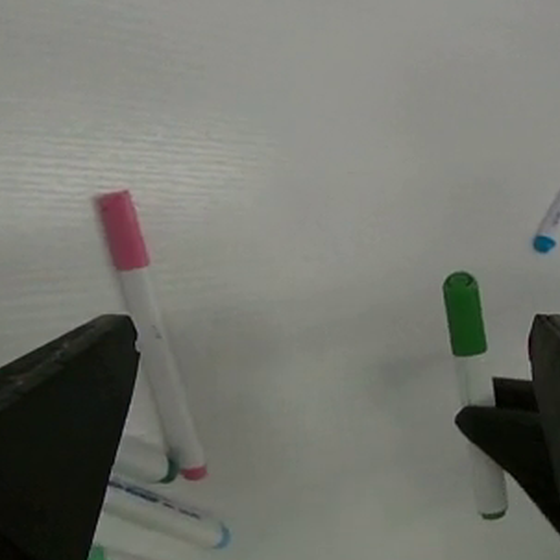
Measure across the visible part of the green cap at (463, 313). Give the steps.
True size ≈ 3.1 cm
Opposite edges: (458, 272), (470, 356)
Apparent size = √((470 - 458)² + (356 - 272)²) = 85 px
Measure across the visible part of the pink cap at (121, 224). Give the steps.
True size ≈ 3.1 cm
Opposite edges: (112, 192), (133, 268)
Apparent size = √((133 - 112)² + (268 - 192)²) = 79 px
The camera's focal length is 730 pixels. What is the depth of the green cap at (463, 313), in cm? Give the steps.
Depth = focal length × true size / apparent size = 730 × 3.1 / 85 = 26.6 cm
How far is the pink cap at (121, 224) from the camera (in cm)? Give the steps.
Depth = focal length × true size / apparent size = 730 × 3.1 / 79 = 28.6 cm
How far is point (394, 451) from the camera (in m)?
0.38
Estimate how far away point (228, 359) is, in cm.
31.4
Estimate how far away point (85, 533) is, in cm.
12.2
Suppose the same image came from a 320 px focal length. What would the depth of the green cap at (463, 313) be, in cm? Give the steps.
Depth = focal length × true size / apparent size = 320 × 3.1 / 85 = 11.7 cm
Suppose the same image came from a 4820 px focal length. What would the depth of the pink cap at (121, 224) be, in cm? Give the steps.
Depth = focal length × true size / apparent size = 4820 × 3.1 / 79 = 189.1 cm
